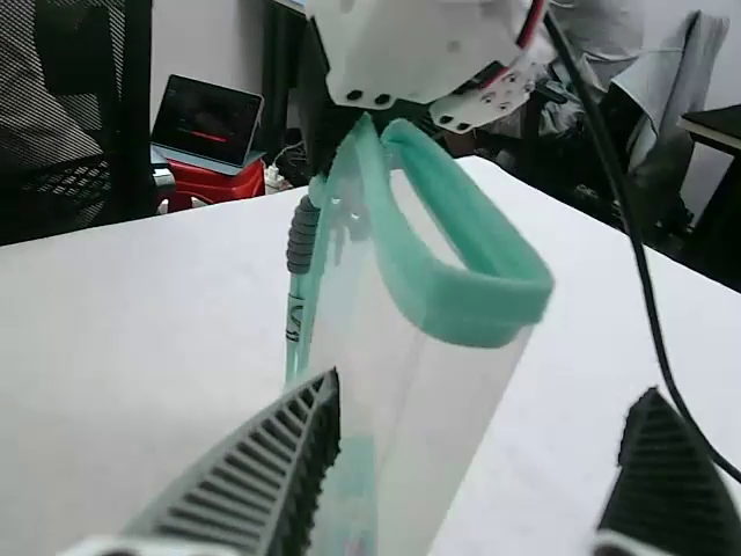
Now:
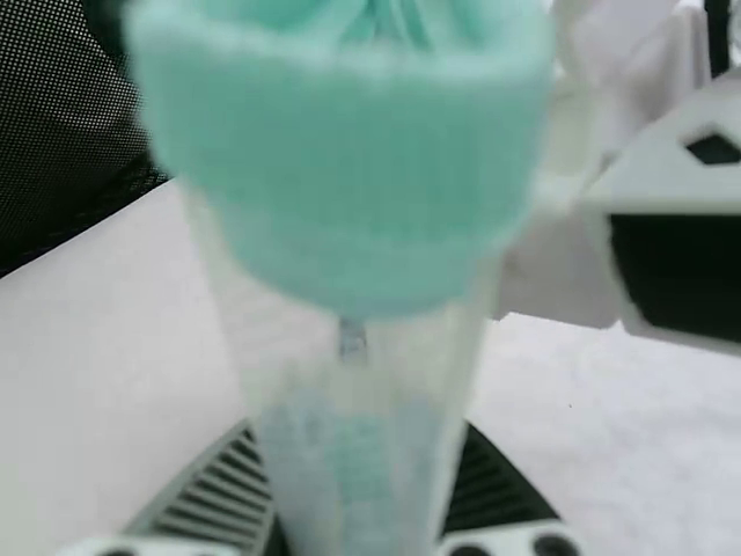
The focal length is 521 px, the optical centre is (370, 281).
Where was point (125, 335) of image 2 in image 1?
[38, 357]
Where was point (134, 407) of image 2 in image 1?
[30, 420]
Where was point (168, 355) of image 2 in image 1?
[75, 383]
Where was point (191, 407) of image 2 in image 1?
[86, 432]
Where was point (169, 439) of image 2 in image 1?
[58, 455]
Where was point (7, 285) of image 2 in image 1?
out of view
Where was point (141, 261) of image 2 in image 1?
[71, 299]
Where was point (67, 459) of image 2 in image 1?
out of view
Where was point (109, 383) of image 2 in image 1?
[10, 395]
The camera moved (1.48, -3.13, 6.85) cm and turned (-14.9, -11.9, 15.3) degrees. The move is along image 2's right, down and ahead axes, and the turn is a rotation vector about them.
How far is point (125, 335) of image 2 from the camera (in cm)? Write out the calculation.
In image 1: (38, 357)
Lens distortion: small
Corrected for the turn = (38, 357) rotated by (14.9, 11.9, -15.3) degrees = (189, 283)
Shift in x = 189 - 125 = 64 px
Pixels from centre = 189 - 370 = -181 px
Depth = (focal length * move right - pixels from centre * move ahead) / shift = (521 * 1.48 - (-181) * 6.85) / 64 = (771.08 - (-1239.85)) / 64 = 2010.93 / 64 = 31.4 cm
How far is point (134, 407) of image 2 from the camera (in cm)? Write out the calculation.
In image 1: (30, 420)
Lens distortion: small
Corrected for the turn = (30, 420) rotated by (14.9, 11.9, -15.3) degrees = (203, 335)
Shift in y = 335 - 407 = -72 px
Pixels from centre = 335 - 281 = 54 px
Depth = (focal length * move down - pixels from centre * move ahead) / shift = (521 * (-3.13) - 54 * 6.85) / (-72) = (-1630.73 - 369.9) / (-72) = -2000.63 / (-72) = 27.8 cm
